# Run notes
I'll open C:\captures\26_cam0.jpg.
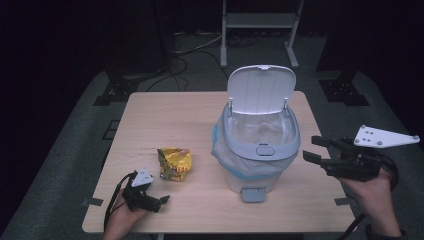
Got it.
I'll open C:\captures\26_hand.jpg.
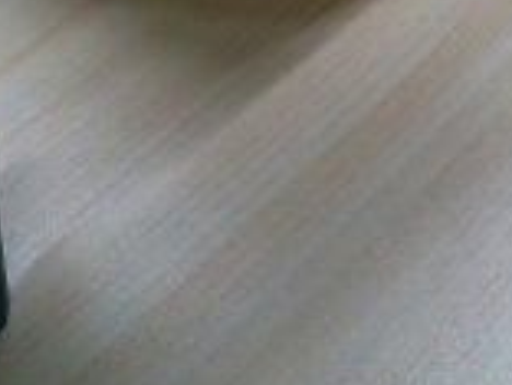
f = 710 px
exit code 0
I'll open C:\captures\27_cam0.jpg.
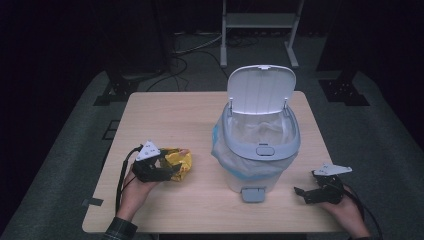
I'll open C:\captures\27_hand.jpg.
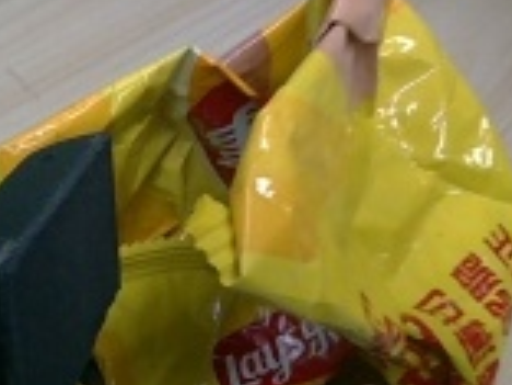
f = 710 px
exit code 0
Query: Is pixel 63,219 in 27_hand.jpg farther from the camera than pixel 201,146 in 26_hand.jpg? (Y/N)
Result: N
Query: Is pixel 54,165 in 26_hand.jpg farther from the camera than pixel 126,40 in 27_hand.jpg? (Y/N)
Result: N
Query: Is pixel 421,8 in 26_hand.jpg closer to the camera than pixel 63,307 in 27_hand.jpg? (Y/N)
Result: N
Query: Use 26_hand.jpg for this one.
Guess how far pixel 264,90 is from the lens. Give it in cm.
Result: 11.2 centimeters
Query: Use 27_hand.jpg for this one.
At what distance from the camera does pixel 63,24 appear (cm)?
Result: 24.5 centimeters
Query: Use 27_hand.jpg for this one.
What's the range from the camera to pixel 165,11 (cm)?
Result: 24.9 centimeters
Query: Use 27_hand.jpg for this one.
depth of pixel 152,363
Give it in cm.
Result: 10.2 centimeters
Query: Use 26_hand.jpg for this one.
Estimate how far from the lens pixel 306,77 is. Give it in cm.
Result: 11.2 centimeters
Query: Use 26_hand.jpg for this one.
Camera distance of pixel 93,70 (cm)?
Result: 11.4 centimeters
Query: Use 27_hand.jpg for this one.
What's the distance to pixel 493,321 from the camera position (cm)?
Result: 10.0 centimeters
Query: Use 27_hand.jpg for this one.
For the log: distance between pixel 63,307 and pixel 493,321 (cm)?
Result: 5.8 centimeters
